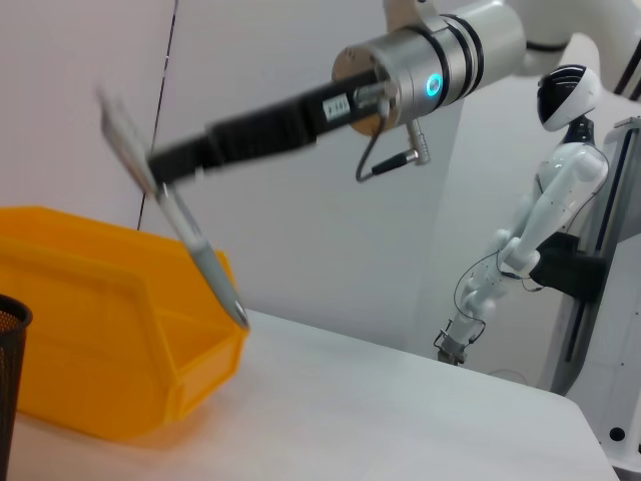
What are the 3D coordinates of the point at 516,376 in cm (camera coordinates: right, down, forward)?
(72.3, 47.7, 219.3)

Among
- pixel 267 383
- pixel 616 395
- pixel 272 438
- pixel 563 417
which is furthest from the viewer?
pixel 616 395

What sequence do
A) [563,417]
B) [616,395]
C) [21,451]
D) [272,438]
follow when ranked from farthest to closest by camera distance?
[616,395]
[563,417]
[272,438]
[21,451]

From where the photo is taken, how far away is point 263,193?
2.664 feet

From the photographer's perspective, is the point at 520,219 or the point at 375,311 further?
the point at 520,219

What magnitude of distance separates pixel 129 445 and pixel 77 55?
0.414 metres

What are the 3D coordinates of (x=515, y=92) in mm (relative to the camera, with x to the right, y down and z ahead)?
(720, -537, 2195)

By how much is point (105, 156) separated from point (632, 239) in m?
1.558

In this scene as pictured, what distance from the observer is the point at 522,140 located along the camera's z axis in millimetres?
2206

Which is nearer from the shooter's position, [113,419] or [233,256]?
[113,419]

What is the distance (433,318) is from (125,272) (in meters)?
2.048

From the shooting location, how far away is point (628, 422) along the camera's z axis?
1792 mm

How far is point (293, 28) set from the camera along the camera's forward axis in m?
0.779

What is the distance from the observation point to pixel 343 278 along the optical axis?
807 mm

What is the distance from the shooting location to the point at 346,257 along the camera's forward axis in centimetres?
80.2

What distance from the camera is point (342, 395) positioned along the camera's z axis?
1.867ft

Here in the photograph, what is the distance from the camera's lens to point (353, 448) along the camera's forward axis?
1.534ft

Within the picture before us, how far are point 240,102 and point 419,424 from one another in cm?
47.2

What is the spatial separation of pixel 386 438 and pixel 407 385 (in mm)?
142

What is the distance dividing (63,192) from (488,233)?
6.034 feet

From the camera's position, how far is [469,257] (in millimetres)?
2282

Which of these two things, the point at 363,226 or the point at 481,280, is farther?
the point at 481,280

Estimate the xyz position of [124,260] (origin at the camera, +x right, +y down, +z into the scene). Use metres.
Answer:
(-0.157, 0.014, 0.510)
